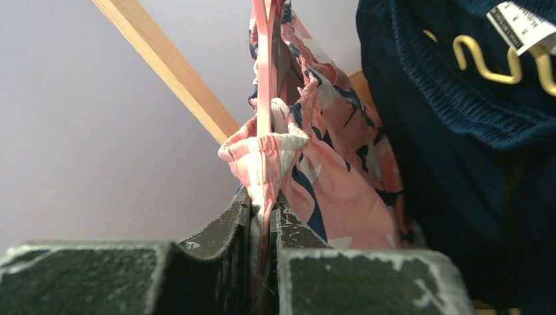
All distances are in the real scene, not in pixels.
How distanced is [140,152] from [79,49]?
7.50 inches

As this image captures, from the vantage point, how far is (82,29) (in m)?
0.484

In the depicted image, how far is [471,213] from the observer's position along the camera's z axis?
1.033 feet

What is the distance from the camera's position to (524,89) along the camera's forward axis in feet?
0.598

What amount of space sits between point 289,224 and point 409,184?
0.353 metres

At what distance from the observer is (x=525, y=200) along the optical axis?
22.1 cm

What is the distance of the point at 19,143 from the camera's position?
359mm

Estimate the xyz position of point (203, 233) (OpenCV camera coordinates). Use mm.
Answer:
(-23, 23, 87)

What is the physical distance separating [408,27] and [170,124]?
0.487 m

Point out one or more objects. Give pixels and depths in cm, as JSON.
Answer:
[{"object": "shorts", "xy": [341, 184], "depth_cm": 21.6}]

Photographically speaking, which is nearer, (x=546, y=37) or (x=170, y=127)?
(x=546, y=37)

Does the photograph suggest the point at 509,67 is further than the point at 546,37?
Yes

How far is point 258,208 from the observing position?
0.112 m

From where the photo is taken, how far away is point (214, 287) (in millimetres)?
51

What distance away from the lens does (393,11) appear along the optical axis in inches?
8.07

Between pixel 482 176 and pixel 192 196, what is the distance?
474 millimetres

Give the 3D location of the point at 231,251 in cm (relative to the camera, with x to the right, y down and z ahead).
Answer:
(-1.2, 2.4, 7.2)

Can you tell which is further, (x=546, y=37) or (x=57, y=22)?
(x=57, y=22)
